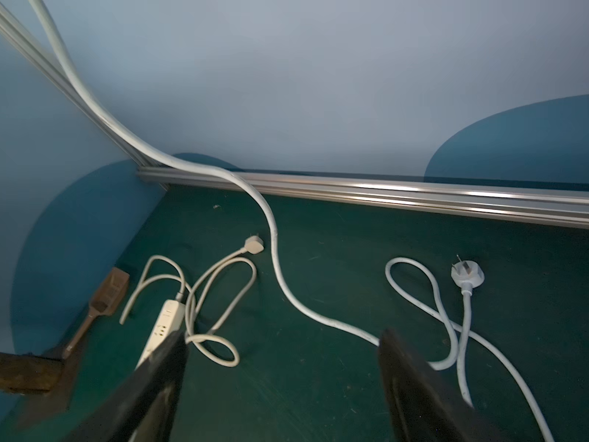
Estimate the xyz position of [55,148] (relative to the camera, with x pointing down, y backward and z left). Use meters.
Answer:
(-0.169, -0.572, 0.605)

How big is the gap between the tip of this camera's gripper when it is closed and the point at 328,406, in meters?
0.329

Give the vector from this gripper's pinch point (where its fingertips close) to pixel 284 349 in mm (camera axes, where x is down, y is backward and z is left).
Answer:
(150, -320, 12)

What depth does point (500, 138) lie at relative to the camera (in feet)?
1.075

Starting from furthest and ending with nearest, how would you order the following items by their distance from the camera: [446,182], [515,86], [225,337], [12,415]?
[12,415] > [225,337] > [446,182] > [515,86]

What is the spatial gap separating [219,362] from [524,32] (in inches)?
22.06

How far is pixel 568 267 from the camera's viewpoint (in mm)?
354

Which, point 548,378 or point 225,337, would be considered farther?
point 225,337

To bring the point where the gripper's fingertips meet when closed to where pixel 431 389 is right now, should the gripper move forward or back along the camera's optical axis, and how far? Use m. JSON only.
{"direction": "back", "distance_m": 0.030}

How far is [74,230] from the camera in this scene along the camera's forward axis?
0.628 metres

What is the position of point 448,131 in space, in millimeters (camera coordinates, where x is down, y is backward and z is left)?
(-113, -343, -205)

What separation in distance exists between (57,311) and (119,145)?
1.473 feet

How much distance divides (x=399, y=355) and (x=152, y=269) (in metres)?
0.686

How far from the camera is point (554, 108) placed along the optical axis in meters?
0.281

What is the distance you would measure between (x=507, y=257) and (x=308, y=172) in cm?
34.4

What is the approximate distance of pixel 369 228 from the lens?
1.588ft

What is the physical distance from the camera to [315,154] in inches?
18.82

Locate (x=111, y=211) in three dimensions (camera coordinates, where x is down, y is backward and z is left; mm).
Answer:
(-28, -696, 546)

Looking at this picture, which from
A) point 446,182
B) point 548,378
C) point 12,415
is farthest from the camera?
point 12,415

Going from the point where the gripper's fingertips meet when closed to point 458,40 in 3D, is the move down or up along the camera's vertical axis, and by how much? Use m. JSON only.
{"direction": "up", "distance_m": 0.218}

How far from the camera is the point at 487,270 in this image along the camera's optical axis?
382 millimetres

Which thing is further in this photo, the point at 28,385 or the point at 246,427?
the point at 28,385

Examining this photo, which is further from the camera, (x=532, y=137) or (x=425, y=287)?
(x=425, y=287)

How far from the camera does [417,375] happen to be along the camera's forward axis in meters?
0.072

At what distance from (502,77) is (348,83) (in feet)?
0.543

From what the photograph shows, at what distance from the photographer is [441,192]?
0.372 m

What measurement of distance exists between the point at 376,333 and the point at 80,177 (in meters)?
0.787
